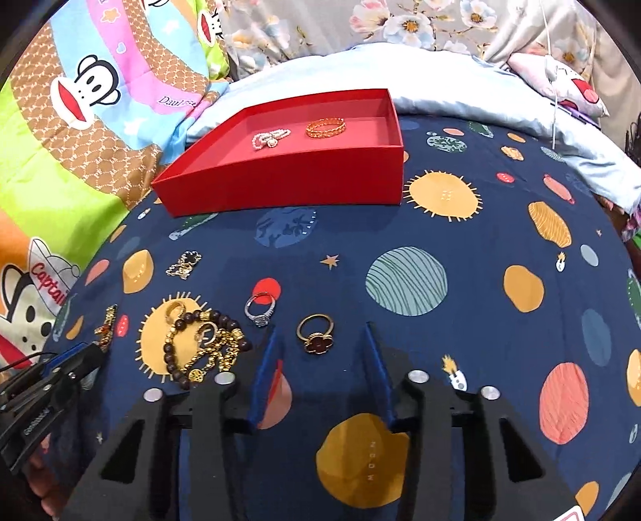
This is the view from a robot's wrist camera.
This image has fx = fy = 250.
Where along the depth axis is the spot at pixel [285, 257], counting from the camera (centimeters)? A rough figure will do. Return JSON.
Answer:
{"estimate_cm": 17}
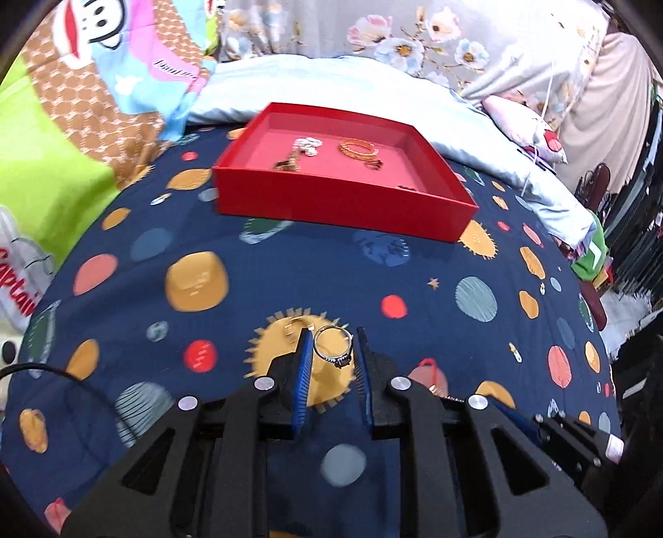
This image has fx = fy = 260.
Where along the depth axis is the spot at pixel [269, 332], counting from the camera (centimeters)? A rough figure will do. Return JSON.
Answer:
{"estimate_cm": 15}
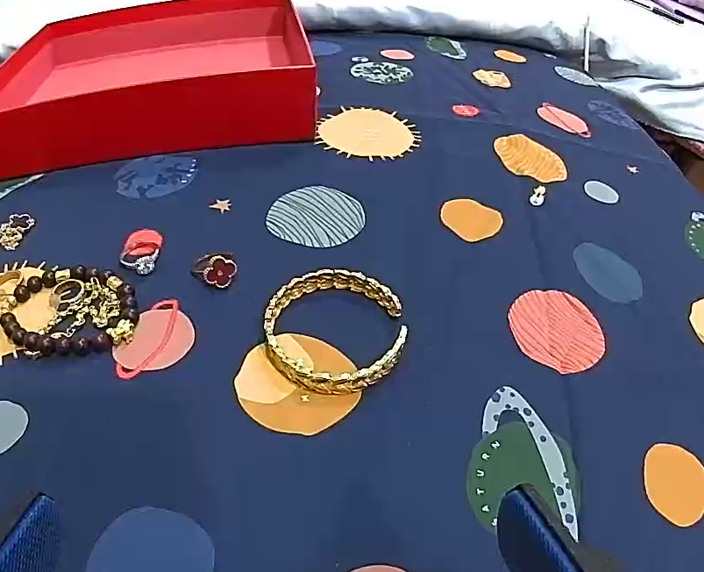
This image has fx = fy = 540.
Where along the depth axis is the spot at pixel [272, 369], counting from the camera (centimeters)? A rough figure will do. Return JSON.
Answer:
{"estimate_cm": 20}
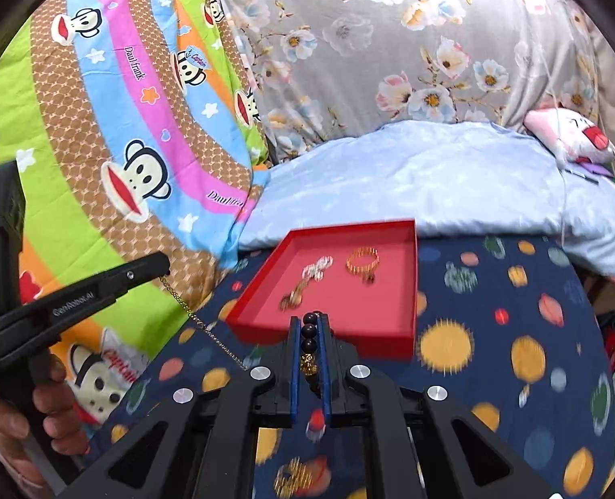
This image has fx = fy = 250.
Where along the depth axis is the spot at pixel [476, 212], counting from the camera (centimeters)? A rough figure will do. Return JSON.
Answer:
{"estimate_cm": 38}
